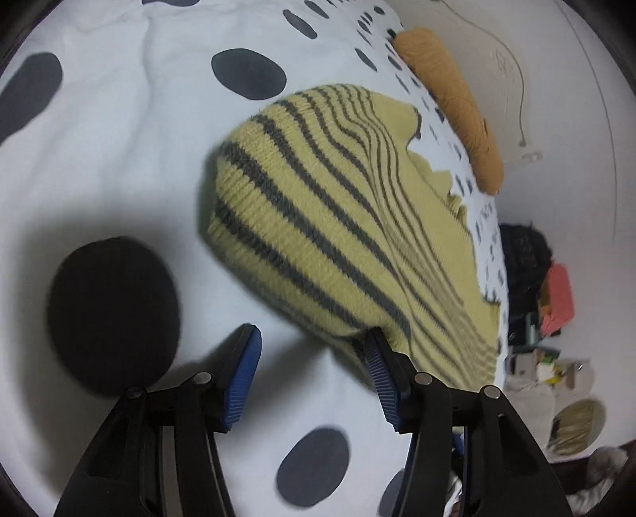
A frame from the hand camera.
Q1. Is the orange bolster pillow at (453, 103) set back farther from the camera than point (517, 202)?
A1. no

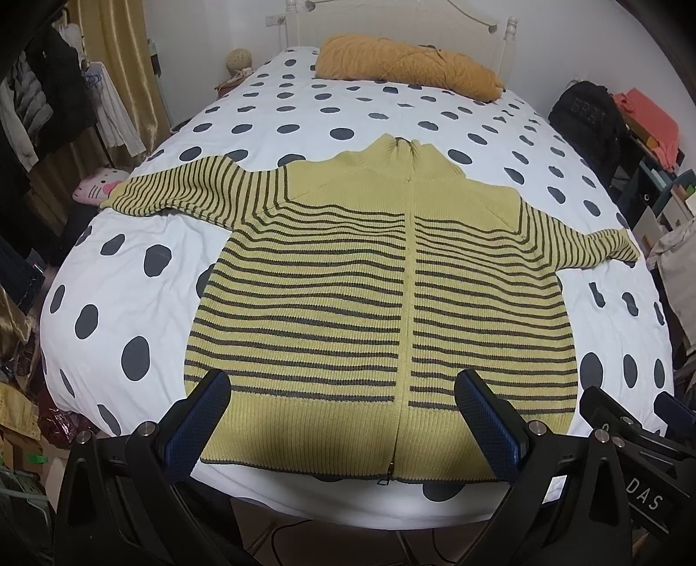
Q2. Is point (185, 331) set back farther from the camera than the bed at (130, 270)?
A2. no

